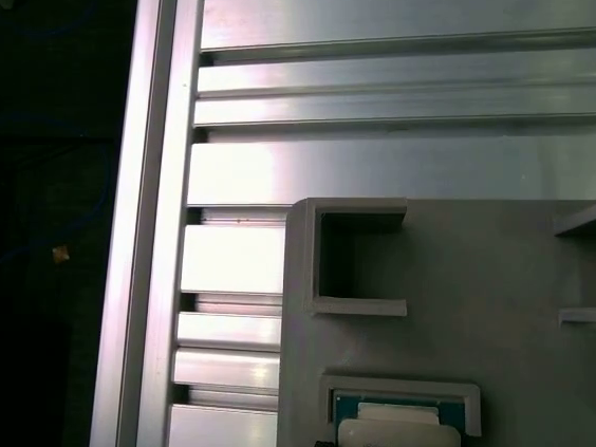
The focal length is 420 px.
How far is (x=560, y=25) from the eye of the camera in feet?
0.596

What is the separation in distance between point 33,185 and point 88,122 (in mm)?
206

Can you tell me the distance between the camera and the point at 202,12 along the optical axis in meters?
0.202

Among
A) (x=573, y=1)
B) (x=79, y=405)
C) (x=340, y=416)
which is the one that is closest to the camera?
(x=340, y=416)

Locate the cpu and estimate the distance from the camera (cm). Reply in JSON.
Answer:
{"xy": [397, 445], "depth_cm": 14.0}

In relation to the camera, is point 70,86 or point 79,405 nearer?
point 79,405

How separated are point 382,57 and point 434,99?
0.101 feet

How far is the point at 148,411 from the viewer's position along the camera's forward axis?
176 mm

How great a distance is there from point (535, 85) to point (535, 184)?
0.044 m

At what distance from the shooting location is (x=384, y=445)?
0.140 m

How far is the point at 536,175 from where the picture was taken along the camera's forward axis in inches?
6.79

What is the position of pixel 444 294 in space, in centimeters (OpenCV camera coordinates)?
(5.8, 2.8, 16.4)

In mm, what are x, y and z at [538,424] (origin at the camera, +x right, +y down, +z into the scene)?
(90, 75, 153)

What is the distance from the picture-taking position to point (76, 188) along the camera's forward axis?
1016mm

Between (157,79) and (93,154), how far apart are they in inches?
36.98

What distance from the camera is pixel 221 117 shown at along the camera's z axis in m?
0.194

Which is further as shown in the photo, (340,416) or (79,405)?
(79,405)

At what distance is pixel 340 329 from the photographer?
0.167 metres
